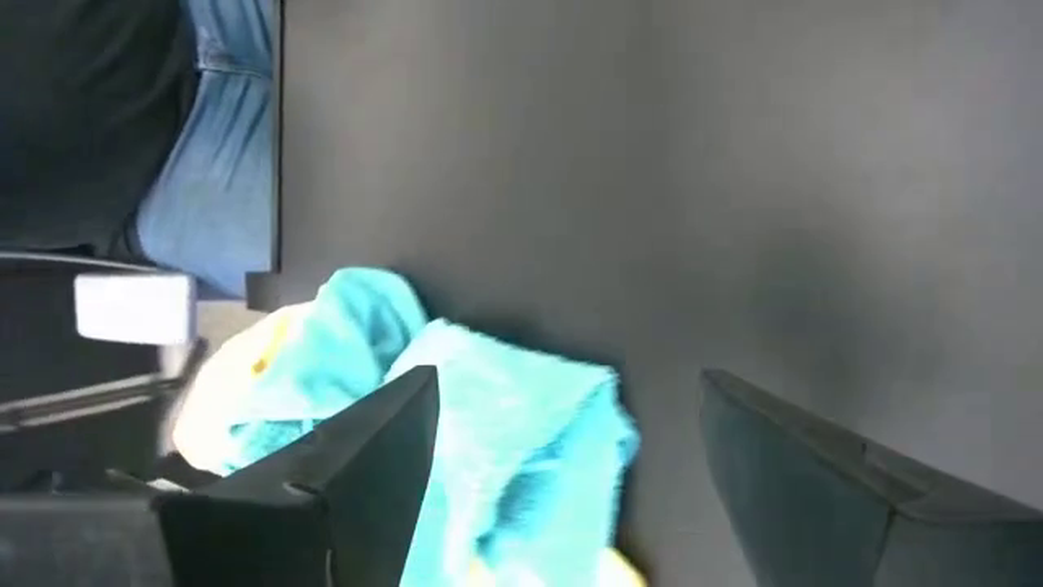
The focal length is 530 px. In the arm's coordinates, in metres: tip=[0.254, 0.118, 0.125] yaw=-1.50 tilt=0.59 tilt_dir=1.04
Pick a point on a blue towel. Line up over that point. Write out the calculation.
Blue towel: pixel (538, 434)
Going straight down, the gripper lands at: (696, 331)
Offset right in the image ≈ -0.051 m
Offset up in the image ≈ -0.039 m
Image right, in the arm's axes = (cos(yaw), sin(yaw)) = (cos(-1.50), sin(-1.50)) = (0.071, -0.997)
Image up, in the arm's axes = (-sin(yaw), cos(yaw)) = (0.997, 0.071)
Move = offset right · image right + offset up · image up = -0.051 · (0.071, -0.997) + (-0.039) · (0.997, 0.071) = (-0.043, 0.048) m
New position = tip + move = (0.254, 0.118) + (-0.043, 0.048) = (0.211, 0.166) m
Length of the move = √((-0.043)² + 0.048²) = 0.064 m
Lined up already (within 0.02 m)? 0.064 ≥ 0.02, so no
